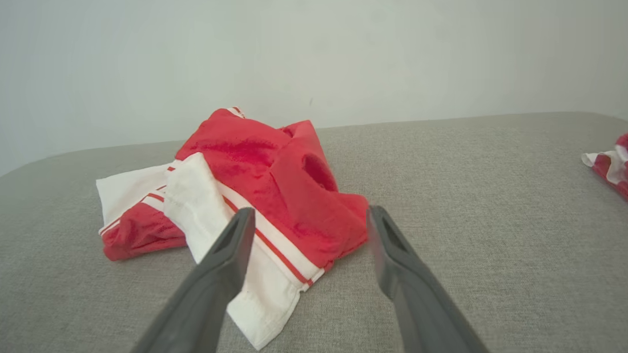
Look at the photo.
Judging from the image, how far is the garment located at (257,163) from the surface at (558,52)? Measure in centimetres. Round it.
58 centimeters

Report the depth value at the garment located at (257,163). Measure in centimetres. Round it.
24 centimeters

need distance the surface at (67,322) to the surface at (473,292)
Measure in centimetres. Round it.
28 centimeters

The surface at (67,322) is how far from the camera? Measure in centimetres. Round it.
19 centimeters

